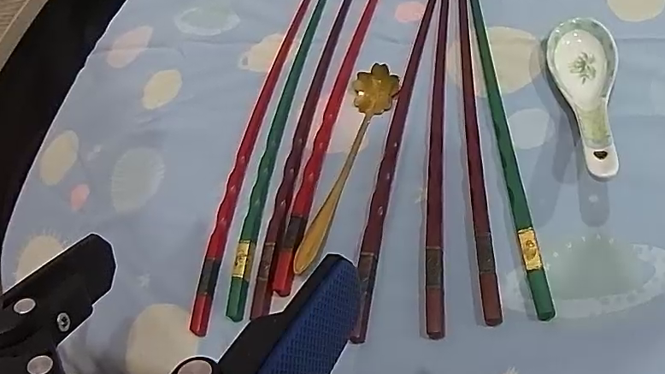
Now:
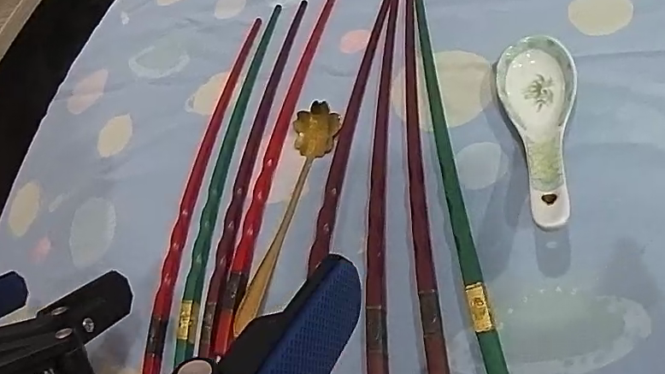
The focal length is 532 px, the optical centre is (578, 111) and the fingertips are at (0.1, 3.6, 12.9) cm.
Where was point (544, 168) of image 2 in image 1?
[593, 130]
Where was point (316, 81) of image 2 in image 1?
[373, 46]
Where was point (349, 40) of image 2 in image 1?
[403, 11]
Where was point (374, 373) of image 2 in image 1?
[432, 306]
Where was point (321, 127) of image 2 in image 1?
[383, 88]
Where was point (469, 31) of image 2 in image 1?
[515, 9]
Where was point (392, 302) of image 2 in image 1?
[448, 244]
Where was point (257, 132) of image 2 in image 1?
[316, 89]
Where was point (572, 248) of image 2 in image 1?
[610, 203]
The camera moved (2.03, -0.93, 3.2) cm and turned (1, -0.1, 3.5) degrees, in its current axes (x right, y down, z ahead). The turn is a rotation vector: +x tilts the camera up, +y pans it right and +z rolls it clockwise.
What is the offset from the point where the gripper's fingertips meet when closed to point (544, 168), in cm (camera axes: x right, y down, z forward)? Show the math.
In image 1: (593, 130)
Lens distortion: small
Corrected for the turn = (593, 130) rotated by (-1, 0.1, -3.5) degrees = (595, 138)
Disparity in x = 595 - 544 = 51 px
Pixels from centre = 595 - 578 = 17 px
Depth = (focal length × move right - pixels from centre × move ahead) / disparity = (532 × 2.03 - 17 × 3.2) / 51 = (1079.96 - 54.4) / 51 = 1025.56 / 51 = 20.1 cm
Right of the camera = (x - centre x) × depth / focal length = (544 - 578) × 20.1 / 532 = -1.3 cm
Down from the camera = (y - centre y) × depth / focal length = (168 - 111) × 20.1 / 532 = 2.2 cm
Offset = (right, down, depth) - fingertips = (-1.3, 2.2, 20.1) - (0.1, 3.6, 12.9) = (-1.4, -1.4, 7.2) cm
If I closed now, would that point be between the fingertips? no
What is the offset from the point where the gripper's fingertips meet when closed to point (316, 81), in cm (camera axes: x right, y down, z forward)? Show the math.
In image 1: (373, 46)
Lens distortion: too large to triangulate
Depth by eye ≈ 26.6 cm
Right of the camera ≈ -14.4 cm
Down from the camera ≈ -1.6 cm
Offset = (right, down, depth) - fingertips = (-14.4, -1.6, 26.6) - (0.1, 3.6, 12.9) = (-14.5, -5.2, 13.7) cm
If I closed now, would that point be between the fingertips? no
